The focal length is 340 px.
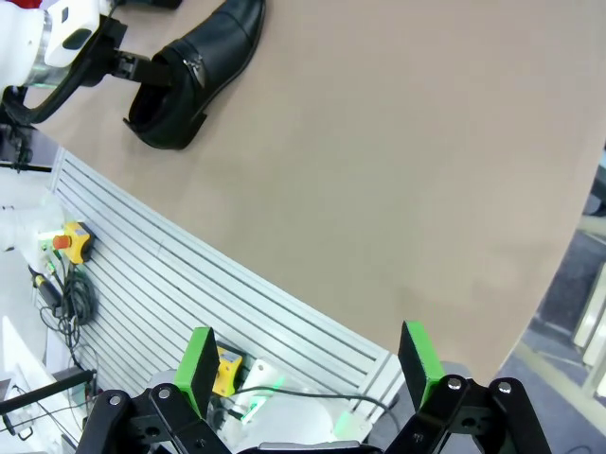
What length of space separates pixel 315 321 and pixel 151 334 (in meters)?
0.392

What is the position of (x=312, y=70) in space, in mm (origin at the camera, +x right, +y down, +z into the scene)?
(13, -212, 410)

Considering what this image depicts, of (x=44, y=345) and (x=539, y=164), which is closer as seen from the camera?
(x=539, y=164)

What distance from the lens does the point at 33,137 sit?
2.054 meters

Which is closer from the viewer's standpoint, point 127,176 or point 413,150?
point 413,150

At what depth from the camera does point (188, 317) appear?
66.0 cm

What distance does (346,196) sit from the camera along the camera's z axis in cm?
40.5

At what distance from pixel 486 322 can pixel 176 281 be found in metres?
0.563

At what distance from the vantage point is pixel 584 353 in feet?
2.218

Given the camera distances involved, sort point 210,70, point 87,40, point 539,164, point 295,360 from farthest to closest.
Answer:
point 295,360 → point 210,70 → point 539,164 → point 87,40

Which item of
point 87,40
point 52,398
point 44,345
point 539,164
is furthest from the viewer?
point 44,345

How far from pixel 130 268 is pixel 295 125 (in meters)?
0.526

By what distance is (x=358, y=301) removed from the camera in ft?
1.334

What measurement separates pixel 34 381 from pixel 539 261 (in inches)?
49.73

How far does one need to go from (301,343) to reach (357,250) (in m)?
0.254

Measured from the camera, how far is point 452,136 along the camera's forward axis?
0.360 meters

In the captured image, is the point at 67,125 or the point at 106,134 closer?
the point at 106,134

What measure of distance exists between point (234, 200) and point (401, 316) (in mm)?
261

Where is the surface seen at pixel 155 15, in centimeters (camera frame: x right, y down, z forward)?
(-26.9, -40.0, 49.8)

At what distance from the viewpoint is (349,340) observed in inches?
21.66

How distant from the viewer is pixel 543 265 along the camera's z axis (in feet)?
1.081

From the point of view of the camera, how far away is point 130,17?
523 millimetres

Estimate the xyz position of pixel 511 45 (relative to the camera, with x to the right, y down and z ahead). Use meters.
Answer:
(0.257, -0.233, 0.322)
